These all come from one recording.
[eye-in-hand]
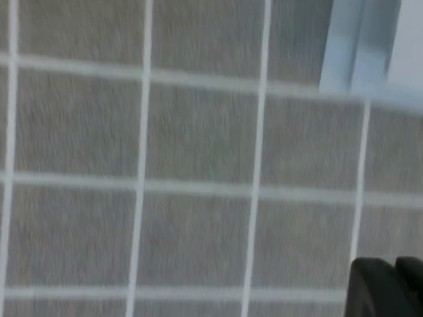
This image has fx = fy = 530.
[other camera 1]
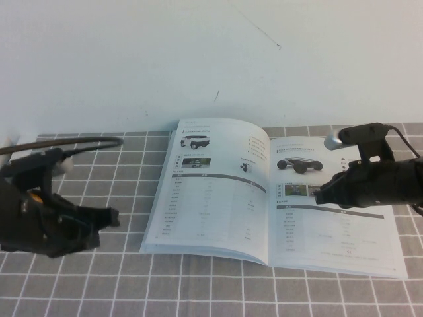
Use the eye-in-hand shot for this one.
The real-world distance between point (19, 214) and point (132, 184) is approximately 4.9 cm.
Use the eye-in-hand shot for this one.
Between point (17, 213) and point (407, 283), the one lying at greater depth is point (17, 213).
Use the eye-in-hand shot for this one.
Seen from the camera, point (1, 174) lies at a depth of 21.5 cm.
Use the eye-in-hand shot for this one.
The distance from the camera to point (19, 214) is 21.7 cm.
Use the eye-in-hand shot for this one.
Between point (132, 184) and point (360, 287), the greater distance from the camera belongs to point (132, 184).
